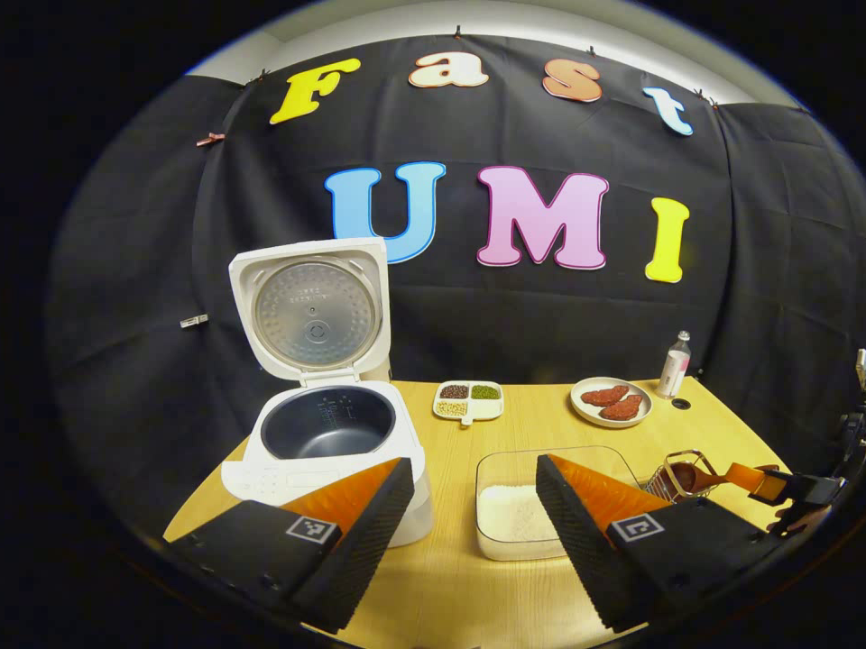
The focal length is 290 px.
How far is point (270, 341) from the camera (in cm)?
39.0
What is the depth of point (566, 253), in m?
0.711
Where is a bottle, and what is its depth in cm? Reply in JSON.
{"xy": [677, 363], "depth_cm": 57.0}
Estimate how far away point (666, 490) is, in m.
0.270
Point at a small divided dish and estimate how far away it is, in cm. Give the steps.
Pixel: (468, 399)
Opposite edges: (433, 402), (503, 402)
Apparent span = 503 - 433 = 70 px
True span: about 16.5 cm
Distance = focal length * true span / apparent span = 290 * 16.5 / 70 = 68.4 cm
